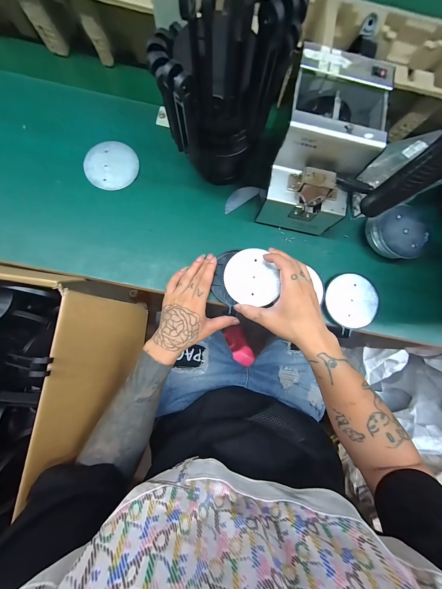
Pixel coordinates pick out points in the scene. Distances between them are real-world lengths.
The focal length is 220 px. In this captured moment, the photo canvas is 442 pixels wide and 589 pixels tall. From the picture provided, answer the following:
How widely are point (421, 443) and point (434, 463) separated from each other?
72 millimetres

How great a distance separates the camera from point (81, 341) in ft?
1.041

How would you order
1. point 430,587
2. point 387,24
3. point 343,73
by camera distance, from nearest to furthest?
1. point 430,587
2. point 343,73
3. point 387,24

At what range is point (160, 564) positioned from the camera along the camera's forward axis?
16.4cm

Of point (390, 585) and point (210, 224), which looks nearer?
point (390, 585)

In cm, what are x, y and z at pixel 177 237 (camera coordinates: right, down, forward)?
(-7.9, -10.2, 38.8)

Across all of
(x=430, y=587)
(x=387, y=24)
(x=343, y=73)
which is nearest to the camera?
(x=430, y=587)

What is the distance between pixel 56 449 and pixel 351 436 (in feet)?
1.360

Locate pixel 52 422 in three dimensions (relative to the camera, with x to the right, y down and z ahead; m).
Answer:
(-0.229, 0.174, 0.293)

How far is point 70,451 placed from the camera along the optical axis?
0.316m

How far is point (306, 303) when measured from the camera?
0.962 feet

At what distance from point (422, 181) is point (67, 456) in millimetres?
576

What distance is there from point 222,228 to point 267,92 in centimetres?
19.6

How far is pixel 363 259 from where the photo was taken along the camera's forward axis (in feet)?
1.320

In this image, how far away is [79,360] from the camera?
31.7cm

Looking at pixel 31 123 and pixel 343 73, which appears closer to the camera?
pixel 343 73

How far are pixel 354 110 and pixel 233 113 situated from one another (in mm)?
202

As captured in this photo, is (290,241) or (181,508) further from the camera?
(290,241)

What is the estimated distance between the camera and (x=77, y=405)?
321 mm

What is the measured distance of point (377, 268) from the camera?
0.402 metres

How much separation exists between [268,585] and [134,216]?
46.2 centimetres

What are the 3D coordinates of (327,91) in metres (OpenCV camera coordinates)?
(0.143, -0.273, 0.289)

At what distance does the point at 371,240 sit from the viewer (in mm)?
390
